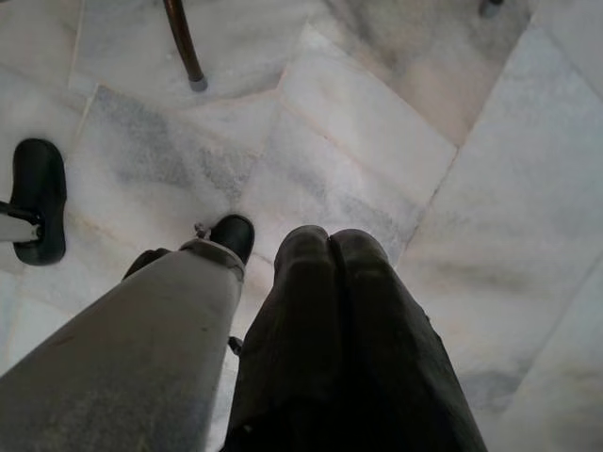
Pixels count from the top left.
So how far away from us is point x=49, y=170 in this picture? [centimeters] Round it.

~58 centimetres

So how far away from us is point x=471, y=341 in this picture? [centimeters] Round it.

~67 centimetres

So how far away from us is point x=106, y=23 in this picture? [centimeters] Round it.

~56 centimetres

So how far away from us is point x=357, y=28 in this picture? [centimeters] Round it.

~58 centimetres

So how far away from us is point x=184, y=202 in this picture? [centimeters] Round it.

~61 centimetres

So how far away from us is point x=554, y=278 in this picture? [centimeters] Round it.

~67 centimetres

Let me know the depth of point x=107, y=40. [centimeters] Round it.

~56 centimetres

